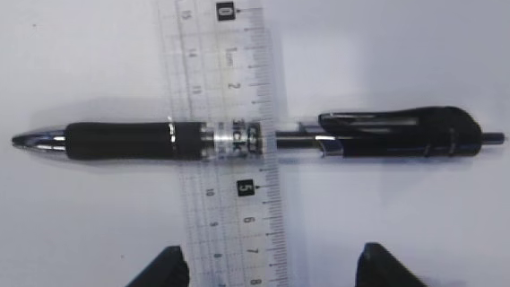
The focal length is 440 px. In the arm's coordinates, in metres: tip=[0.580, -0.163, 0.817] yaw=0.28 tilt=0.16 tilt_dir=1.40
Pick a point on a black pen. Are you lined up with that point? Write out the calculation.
Black pen: pixel (254, 135)
Spot straight below the gripper: (265, 236)
Gap right in the picture ≈ -0.003 m
Gap up in the picture ≈ 0.030 m
Picture right, in the arm's axes = (cos(yaw), sin(yaw)) = (cos(0.28), sin(0.28)) = (0.961, 0.276)
Picture up, in the arm's axes = (-sin(yaw), cos(yaw)) = (-0.276, 0.961)
Move = gap right · picture right + gap up · picture up = -0.003 · (0.961, 0.276) + 0.030 · (-0.276, 0.961) = (-0.011, 0.028) m
Target = tip + move = (0.580, -0.163) + (-0.011, 0.028) = (0.569, -0.135) m
Length of the move = √((-0.011)² + 0.028²) = 0.030 m
Lined up (within 0.02 m)? 0.030 ≥ 0.02, so no
